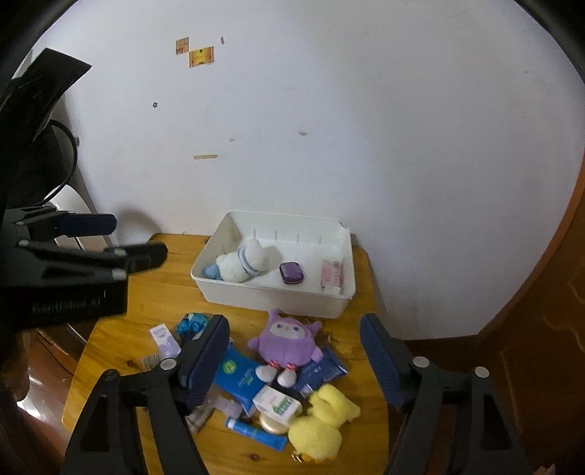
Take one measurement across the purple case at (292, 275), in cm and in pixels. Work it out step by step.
Physical span ≈ 4.9 cm
Edge pixels: (288, 262), (295, 284)
Span in pixels = √((295 − 288)² + (284 − 262)²) = 23 px
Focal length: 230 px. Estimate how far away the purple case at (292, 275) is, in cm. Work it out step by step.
Depth = focal length × physical span / span in pixels = 230 × 4.9 / 23 = 49.0 cm
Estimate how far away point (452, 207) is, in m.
0.44
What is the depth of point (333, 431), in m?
0.22
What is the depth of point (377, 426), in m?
0.25
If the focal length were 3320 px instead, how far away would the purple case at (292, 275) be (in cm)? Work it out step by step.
Depth = focal length × physical span / span in pixels = 3320 × 4.9 / 23 = 707.3 cm
